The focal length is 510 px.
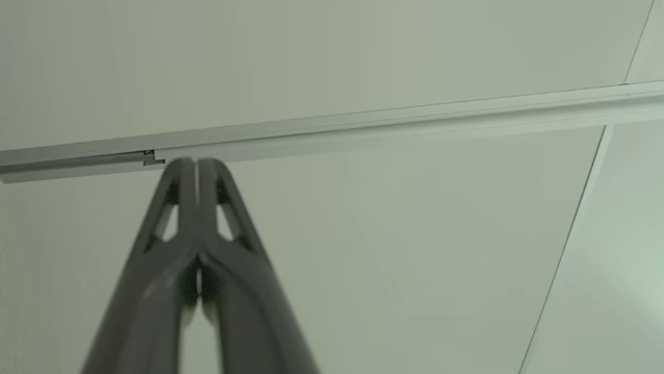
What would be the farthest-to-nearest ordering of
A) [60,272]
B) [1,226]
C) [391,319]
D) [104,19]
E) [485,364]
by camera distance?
[485,364], [391,319], [60,272], [104,19], [1,226]

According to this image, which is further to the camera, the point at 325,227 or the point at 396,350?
the point at 396,350

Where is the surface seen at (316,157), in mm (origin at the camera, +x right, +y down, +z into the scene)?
(-25, -50, 856)

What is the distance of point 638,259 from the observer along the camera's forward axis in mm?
1261

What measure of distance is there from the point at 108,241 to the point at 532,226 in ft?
2.64

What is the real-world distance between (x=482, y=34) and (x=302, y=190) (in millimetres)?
367

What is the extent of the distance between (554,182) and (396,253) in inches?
12.40

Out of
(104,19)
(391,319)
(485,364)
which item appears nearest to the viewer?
(104,19)

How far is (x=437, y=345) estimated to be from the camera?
4.084 ft

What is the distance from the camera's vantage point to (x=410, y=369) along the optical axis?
127.0 cm

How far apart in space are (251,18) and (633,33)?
61.9 cm

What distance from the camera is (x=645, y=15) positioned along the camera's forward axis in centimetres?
88.8

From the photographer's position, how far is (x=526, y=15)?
81.7cm

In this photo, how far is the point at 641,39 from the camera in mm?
911

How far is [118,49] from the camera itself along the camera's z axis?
64.2 cm

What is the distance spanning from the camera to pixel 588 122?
0.98 meters

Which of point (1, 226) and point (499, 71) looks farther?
point (499, 71)

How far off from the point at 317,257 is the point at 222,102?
0.38 meters

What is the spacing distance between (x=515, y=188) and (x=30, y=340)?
2.819 ft

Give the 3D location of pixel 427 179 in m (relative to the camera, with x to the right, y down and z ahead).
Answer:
(0.161, -0.016, 0.953)

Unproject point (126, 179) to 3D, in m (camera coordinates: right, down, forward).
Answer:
(-0.323, -0.010, 0.771)

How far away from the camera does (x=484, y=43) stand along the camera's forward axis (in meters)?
0.82

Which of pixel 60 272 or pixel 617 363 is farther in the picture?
pixel 617 363
